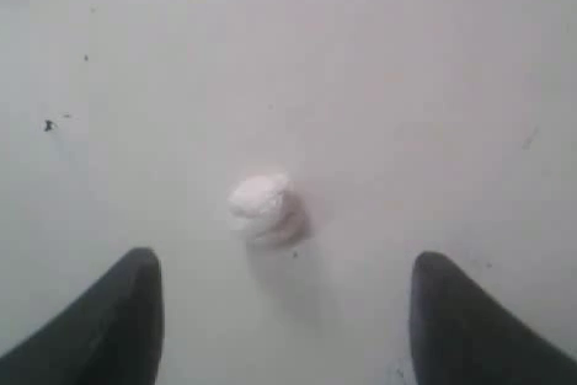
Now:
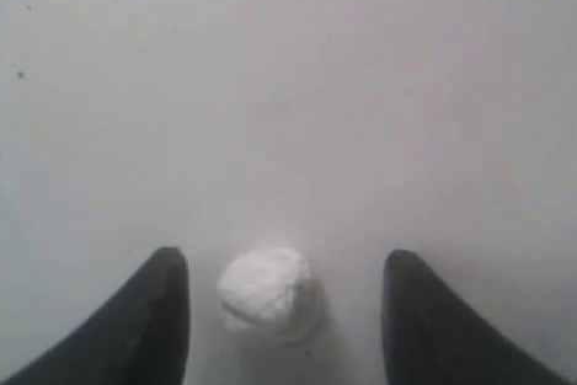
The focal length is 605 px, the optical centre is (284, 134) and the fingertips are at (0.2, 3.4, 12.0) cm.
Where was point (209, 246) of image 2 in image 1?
[220, 175]
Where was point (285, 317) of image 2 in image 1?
[276, 218]
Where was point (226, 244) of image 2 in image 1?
[232, 172]
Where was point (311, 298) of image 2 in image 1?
[296, 207]
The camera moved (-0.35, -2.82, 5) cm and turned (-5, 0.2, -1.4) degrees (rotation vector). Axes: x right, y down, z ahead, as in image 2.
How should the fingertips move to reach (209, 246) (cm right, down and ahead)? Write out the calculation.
Same point in image 1: (220, 175)
Lens distortion: small
Corrected for the turn = (220, 175) rotated by (5, -0.2, 1.4) degrees = (218, 121)
Shift in y = 121 - 246 = -125 px
Pixels from centre = 121 - 134 = -13 px
Depth = (focal length · move down - pixels from centre · move ahead) / shift = (605 · (-2.82) - (-13) · 5) / (-125) = (-1706.1 - (-65)) / (-125) = -1641.1 / (-125) = 13.1 cm
Right of the camera = (x - centre x) · depth / focal length = (209 - 284) · 13.1 / 605 = -1.6 cm
Down from the camera = (y - centre y) · depth / focal length = (246 - 134) · 13.1 / 605 = 2.4 cm
From the fingertips = (right, down, depth) - fingertips = (-1.6, 2.4, 13.1) - (0.2, 3.4, 12.0) = (-1.8, -1.0, 1.1) cm
Between the fingers? maybe
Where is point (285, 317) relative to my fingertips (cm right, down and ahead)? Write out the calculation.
Same point in image 1: (276, 218)
Lens distortion: small
Corrected for the turn = (276, 218) rotated by (5, -0.2, 1.4) degrees = (273, 164)
Shift in y = 164 - 317 = -153 px
Pixels from centre = 164 - 134 = 30 px
Depth = (focal length · move down - pixels from centre · move ahead) / shift = (605 · (-2.82) - 30 · 5) / (-153) = (-1706.1 - 150) / (-153) = -1856.1 / (-153) = 12.1 cm
Right of the camera = (x - centre x) · depth / focal length = (285 - 284) · 12.1 / 605 = 0.0 cm
Down from the camera = (y - centre y) · depth / focal length = (317 - 134) · 12.1 / 605 = 3.7 cm
From the fingertips = (right, down, depth) - fingertips = (0.0, 3.7, 12.1) - (0.2, 3.4, 12.0) = (-0.2, 0.3, 0.1) cm
Between the fingers? yes
